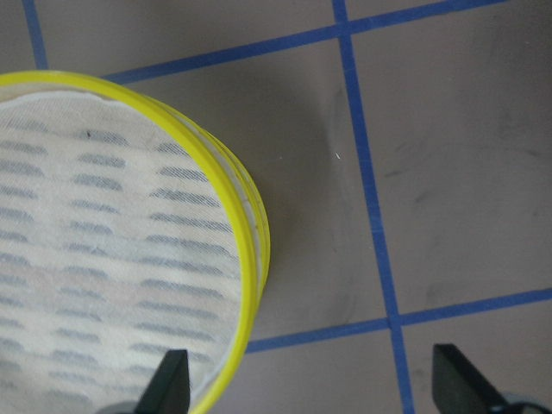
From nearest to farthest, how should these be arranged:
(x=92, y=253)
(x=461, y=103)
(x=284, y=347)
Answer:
(x=92, y=253)
(x=461, y=103)
(x=284, y=347)

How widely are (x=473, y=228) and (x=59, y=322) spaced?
1.001ft

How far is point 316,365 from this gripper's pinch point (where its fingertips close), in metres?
0.190

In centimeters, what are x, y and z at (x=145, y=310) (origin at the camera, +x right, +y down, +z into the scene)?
(-8.3, 6.5, 24.4)

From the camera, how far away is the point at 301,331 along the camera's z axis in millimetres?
331

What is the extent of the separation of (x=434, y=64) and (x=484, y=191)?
0.108 metres

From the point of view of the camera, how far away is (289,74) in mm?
316

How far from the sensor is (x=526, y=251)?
0.319 m

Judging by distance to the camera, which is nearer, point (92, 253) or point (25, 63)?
point (92, 253)

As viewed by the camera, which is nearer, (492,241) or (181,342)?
(181,342)

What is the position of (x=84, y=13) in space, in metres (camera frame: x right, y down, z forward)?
(-0.158, -0.153, 0.317)

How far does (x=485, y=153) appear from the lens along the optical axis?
0.315 m

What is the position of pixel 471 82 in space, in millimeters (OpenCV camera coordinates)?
(148, -95, 311)

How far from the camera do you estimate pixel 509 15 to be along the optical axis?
30.5 centimetres

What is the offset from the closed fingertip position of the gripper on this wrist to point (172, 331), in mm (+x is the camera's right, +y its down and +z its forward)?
(-78, 18, 84)

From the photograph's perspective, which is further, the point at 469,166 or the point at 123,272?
the point at 469,166

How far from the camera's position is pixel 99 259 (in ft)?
0.797

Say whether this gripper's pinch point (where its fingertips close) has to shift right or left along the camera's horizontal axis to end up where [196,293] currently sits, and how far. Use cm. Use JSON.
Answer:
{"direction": "left", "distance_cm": 6.2}

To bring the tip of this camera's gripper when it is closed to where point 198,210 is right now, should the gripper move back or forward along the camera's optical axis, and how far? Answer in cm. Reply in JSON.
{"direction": "forward", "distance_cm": 7.7}

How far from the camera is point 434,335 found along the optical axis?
0.327 meters

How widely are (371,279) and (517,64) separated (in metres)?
0.203

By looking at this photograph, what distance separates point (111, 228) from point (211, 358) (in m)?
0.099

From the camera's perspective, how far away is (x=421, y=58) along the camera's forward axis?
0.311 meters

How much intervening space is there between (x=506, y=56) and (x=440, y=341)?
0.233 metres

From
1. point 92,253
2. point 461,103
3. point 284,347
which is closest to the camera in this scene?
point 92,253

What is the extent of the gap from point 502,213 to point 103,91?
29.8 cm

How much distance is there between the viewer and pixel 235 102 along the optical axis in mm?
319
